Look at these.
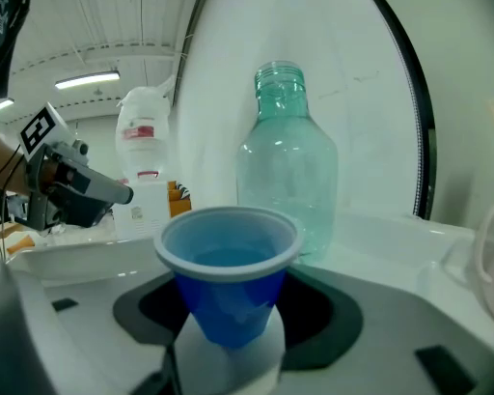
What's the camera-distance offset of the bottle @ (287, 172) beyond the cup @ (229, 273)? Approx. 9 centimeters.
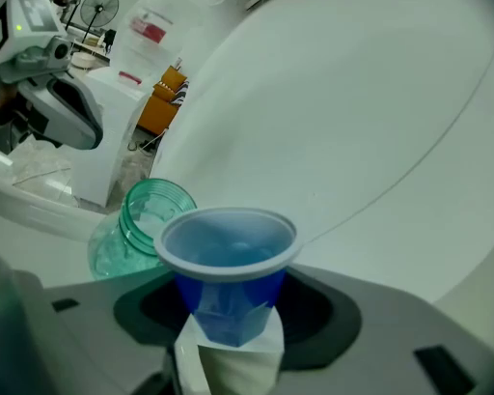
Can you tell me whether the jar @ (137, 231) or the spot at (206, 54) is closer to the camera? The jar @ (137, 231).
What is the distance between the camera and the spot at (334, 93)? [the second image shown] Approx. 16 centimeters.
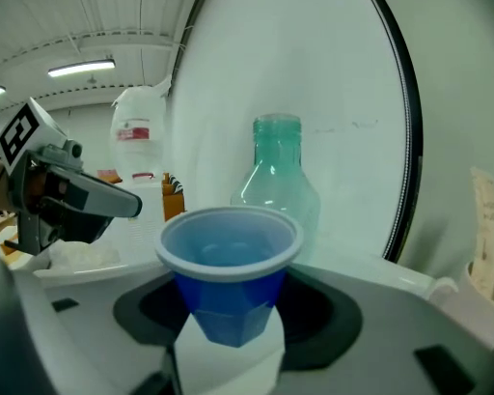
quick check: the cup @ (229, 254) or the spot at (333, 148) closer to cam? The cup @ (229, 254).
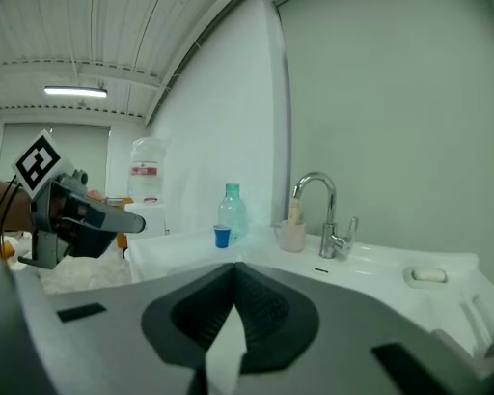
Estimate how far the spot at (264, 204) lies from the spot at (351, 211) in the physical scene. Approx. 37 centimeters.
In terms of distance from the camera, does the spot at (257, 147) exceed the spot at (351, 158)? Yes.
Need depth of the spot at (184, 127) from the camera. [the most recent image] Approx. 138 centimeters.
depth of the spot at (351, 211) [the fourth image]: Approx. 54 centimeters.
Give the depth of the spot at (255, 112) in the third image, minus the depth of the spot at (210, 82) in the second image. -33 centimeters.
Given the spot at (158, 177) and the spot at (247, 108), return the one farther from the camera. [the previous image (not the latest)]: The spot at (158, 177).
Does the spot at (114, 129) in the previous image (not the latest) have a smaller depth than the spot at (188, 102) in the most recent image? Yes.
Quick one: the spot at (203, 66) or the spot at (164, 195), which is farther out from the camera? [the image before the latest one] The spot at (164, 195).
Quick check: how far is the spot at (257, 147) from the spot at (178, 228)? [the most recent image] Approx. 127 centimeters.
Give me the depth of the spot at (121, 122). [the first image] Approx. 52 centimeters.
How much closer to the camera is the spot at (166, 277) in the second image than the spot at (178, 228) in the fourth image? 142 centimeters.
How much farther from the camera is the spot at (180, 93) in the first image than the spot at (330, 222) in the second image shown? 207 centimeters.
